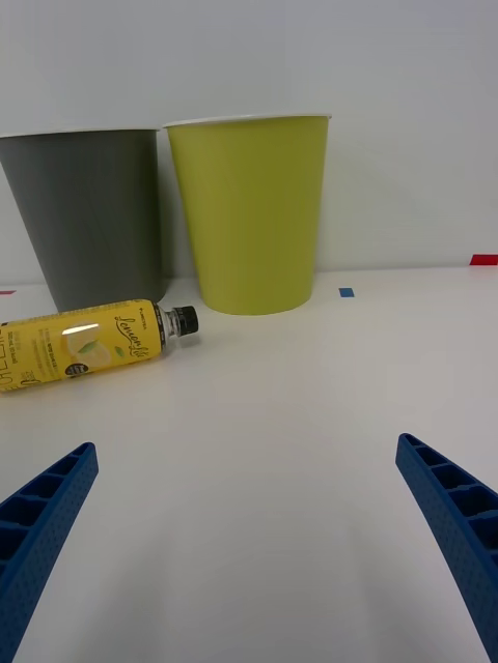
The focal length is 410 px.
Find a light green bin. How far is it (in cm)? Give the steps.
Position in the image: (252, 207)
Edges: (246, 117), (252, 315)
Apparent size = sqrt((252 - 246)**2 + (315 - 117)**2) = 198 px
True size ~ 22.8 cm
Depth = focal length * true size / apparent size = 410 * 22.8 / 198 = 47.2 cm
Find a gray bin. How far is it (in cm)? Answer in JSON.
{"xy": [89, 213], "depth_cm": 47.8}
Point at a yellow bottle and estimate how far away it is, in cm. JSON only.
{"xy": [89, 344], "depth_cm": 38.3}
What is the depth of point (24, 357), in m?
0.365
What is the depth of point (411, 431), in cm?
30.6
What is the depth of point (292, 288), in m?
0.526
